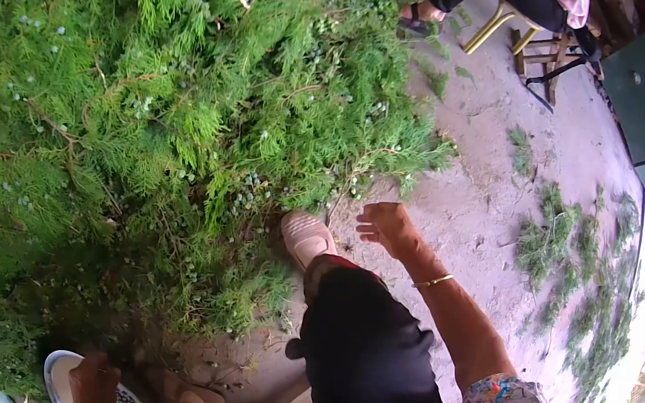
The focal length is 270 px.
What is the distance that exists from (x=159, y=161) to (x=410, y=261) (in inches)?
19.47

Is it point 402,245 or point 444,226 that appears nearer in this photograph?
point 402,245

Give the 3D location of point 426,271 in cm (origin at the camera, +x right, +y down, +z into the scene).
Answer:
(15.3, 9.9, 36.7)

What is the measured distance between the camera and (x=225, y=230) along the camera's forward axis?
597 mm

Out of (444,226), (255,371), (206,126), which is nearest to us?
(206,126)

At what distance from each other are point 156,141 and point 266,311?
1.467ft

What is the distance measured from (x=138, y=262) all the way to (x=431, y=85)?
93.0 centimetres

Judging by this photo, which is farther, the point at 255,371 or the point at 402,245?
the point at 255,371

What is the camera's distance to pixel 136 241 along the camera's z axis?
0.547 meters

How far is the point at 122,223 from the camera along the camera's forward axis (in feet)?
1.765

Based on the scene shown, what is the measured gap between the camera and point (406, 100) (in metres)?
0.645

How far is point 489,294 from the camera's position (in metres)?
0.660

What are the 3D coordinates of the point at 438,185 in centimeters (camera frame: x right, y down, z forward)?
(30.6, -4.2, 67.4)

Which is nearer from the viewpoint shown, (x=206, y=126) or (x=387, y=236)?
(x=387, y=236)

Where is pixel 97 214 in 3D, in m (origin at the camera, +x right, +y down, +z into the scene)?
(-0.544, 0.027, 0.498)

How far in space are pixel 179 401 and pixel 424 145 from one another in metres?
0.886

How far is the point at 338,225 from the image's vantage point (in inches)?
25.03

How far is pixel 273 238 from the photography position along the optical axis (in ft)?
2.009

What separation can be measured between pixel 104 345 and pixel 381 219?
0.822m

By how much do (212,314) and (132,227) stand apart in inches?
11.38

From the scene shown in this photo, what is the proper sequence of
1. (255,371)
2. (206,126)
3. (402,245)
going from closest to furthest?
(402,245) → (206,126) → (255,371)

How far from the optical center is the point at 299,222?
58.1 cm

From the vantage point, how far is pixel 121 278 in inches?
21.40
